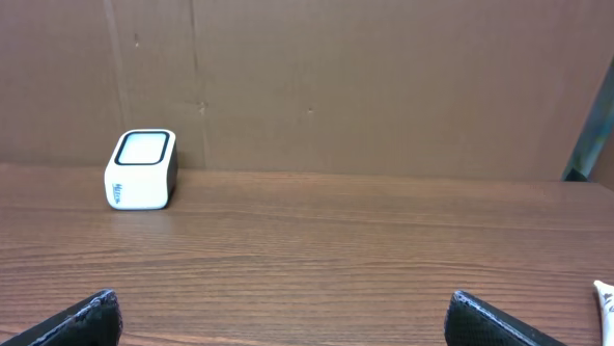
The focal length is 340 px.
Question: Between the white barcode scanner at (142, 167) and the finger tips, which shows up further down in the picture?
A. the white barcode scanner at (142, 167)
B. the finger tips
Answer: B. the finger tips

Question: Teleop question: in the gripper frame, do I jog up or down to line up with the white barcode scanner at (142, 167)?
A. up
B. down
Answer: B. down

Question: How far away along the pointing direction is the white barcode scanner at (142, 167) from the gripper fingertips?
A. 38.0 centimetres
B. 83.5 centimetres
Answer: A. 38.0 centimetres

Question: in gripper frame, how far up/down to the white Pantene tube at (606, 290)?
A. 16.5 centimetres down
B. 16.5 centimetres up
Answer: A. 16.5 centimetres down

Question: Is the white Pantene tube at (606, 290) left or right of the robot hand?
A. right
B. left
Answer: A. right

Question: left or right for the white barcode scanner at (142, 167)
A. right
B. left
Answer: B. left

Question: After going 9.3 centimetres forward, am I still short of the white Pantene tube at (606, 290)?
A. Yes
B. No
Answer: A. Yes

